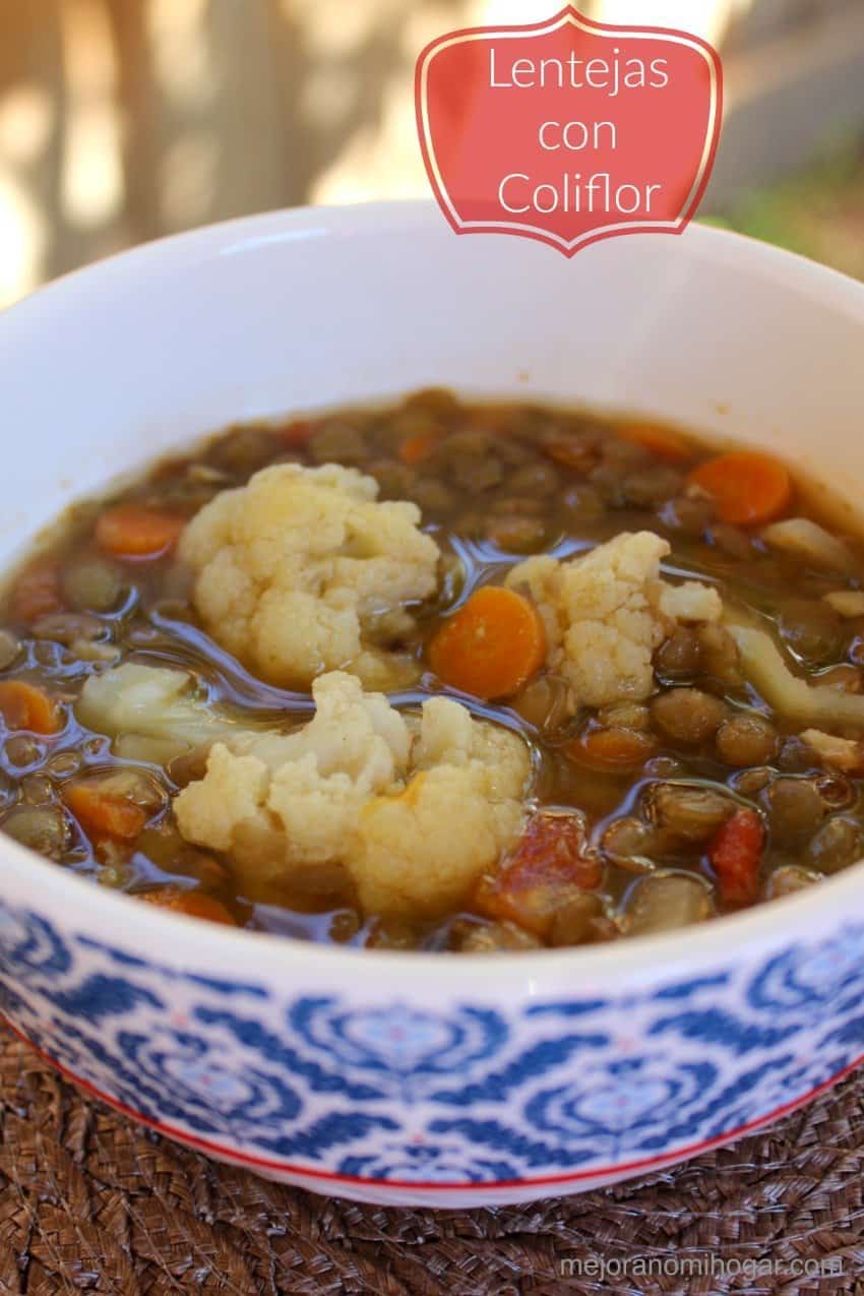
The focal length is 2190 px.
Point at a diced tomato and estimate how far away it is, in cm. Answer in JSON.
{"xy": [541, 873], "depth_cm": 29.4}
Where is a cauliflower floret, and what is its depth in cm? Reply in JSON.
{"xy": [367, 800], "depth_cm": 29.0}
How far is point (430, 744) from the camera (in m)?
0.303
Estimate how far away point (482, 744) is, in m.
0.306
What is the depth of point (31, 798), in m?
0.311
